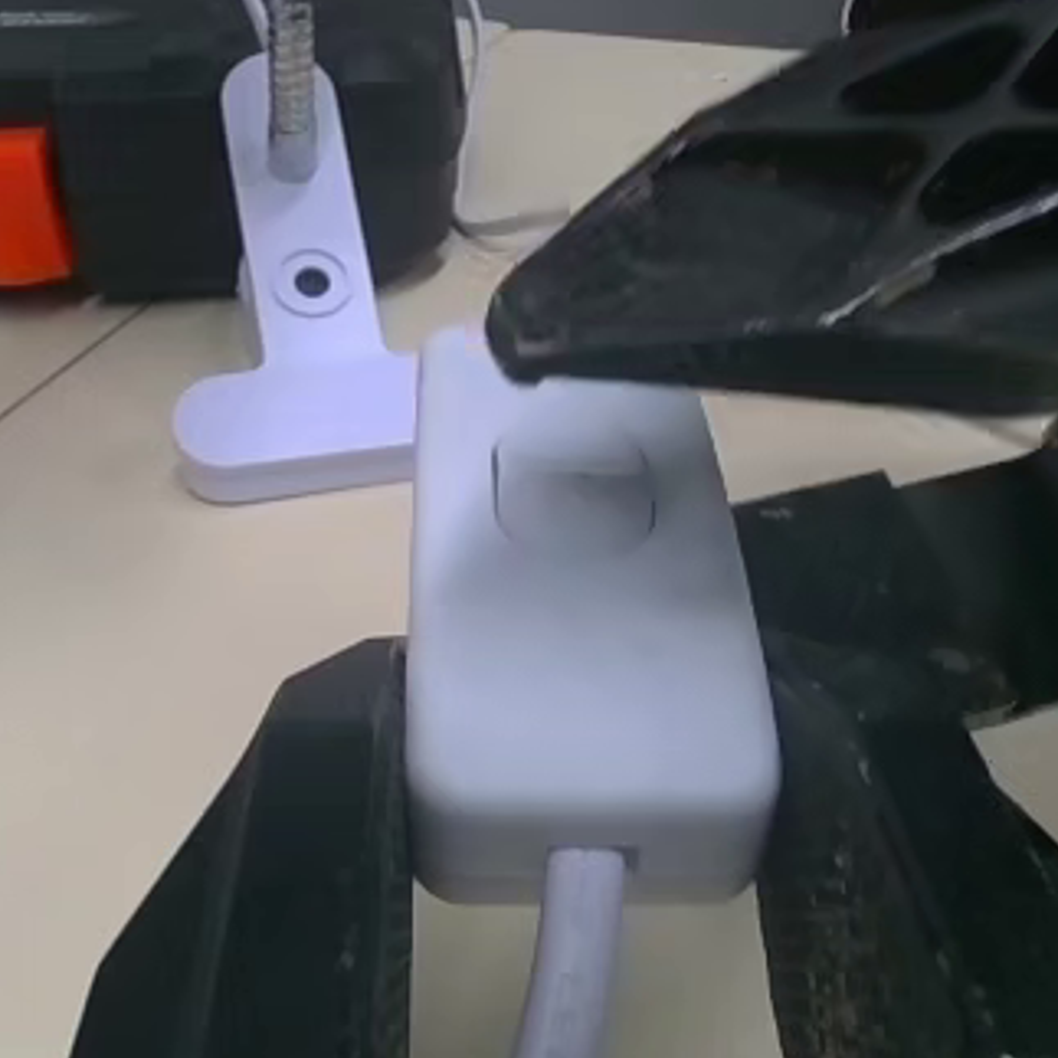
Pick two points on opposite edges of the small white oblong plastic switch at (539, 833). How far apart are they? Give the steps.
Real size ≈ 2.2 cm
Opposite edges: (414, 833), (768, 833)
Apparent size = 768 − 414 = 354 px
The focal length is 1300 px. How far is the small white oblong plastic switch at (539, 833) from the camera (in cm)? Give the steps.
Depth = focal length × real size / apparent size = 1300 × 2.2 / 354 = 8.1 cm
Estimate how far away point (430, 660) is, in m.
0.09
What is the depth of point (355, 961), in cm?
6.4
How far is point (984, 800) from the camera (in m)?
0.07
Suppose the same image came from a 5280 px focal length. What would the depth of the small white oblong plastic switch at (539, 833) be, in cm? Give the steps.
Depth = focal length × real size / apparent size = 5280 × 2.2 / 354 = 32.8 cm
